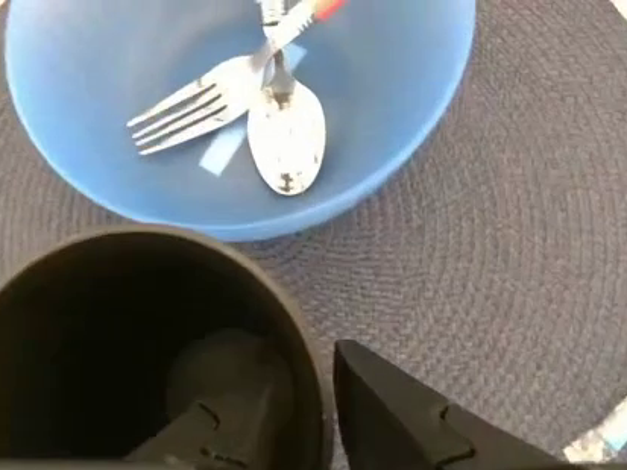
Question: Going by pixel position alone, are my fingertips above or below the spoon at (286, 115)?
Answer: below

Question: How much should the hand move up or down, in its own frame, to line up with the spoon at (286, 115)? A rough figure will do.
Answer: 5 cm up

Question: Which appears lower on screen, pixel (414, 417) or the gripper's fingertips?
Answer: pixel (414, 417)

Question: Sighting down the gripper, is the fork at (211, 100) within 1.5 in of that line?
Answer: no

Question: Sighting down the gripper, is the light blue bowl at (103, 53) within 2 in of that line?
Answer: no

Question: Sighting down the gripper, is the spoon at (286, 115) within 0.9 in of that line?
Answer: no

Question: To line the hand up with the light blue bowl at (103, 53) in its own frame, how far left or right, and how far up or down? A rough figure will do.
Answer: 8 cm left, 7 cm up

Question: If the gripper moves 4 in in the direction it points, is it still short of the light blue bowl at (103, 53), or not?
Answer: yes

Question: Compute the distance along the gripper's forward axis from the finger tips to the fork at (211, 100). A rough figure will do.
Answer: 14 cm

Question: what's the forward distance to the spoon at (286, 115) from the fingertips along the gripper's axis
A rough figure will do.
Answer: 13 cm

